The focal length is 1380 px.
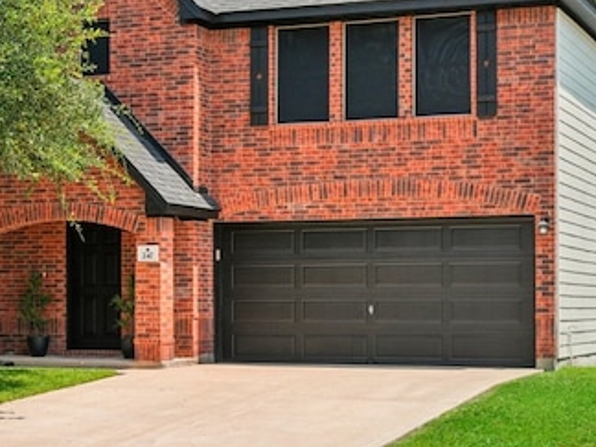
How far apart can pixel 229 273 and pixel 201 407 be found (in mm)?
6220

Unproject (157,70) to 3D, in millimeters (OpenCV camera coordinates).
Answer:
(-2299, -2499, 22434)

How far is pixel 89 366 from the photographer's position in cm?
2081

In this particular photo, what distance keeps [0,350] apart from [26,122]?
8531mm

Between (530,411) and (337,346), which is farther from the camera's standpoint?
(337,346)

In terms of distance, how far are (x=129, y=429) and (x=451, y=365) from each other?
780 cm

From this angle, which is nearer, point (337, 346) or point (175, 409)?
point (175, 409)

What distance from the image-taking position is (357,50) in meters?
21.9

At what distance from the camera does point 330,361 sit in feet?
73.3

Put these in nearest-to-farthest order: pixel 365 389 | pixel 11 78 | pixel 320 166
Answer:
pixel 11 78 → pixel 365 389 → pixel 320 166

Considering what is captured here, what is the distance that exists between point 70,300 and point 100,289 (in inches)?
21.4

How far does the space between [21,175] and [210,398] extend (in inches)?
146

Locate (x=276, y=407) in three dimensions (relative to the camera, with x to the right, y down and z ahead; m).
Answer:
(-0.26, 2.21, 16.70)

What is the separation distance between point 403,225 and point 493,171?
1680 mm

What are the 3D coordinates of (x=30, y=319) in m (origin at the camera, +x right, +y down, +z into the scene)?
(-4.43, 1.59, 22.67)

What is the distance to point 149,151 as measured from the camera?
21968mm

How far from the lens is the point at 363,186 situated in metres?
21.8

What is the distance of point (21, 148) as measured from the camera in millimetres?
15588

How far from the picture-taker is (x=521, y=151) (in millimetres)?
21175

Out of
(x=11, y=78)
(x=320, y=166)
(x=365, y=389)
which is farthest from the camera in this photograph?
(x=320, y=166)

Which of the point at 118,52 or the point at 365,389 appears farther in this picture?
the point at 118,52

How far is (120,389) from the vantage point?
18.2 metres

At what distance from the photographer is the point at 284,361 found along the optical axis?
22612 millimetres
